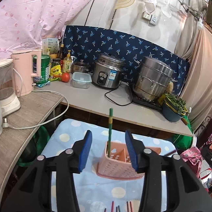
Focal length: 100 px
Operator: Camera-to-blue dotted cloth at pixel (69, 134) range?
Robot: About 41.6 centimeters.
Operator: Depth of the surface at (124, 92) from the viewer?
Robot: About 87.1 centimeters.
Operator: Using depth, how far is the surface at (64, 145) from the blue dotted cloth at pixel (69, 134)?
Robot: About 6.7 centimeters.
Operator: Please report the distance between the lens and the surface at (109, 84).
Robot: About 77.7 centimeters.
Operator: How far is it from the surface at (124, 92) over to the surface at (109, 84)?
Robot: About 17.0 centimeters.
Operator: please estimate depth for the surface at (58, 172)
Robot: About 5.1 centimeters.
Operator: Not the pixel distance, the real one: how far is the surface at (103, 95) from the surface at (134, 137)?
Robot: About 36.2 centimeters.
